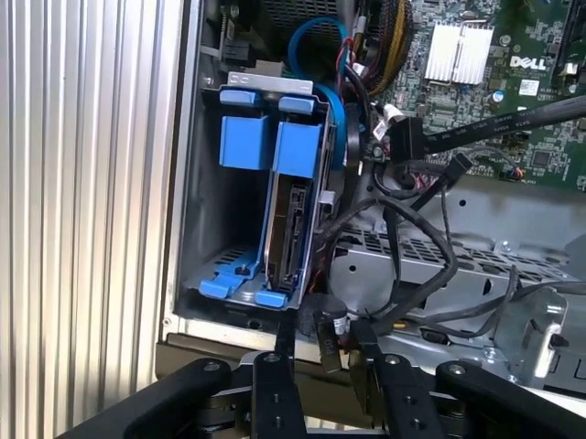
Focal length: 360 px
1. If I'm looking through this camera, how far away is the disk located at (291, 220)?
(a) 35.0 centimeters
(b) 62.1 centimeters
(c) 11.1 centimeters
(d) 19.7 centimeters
d
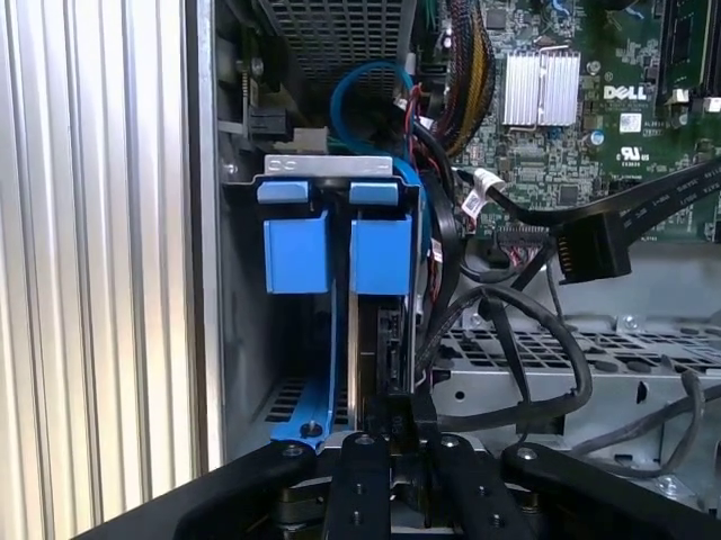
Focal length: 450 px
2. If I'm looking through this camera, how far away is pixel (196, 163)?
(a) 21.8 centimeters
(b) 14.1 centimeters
b
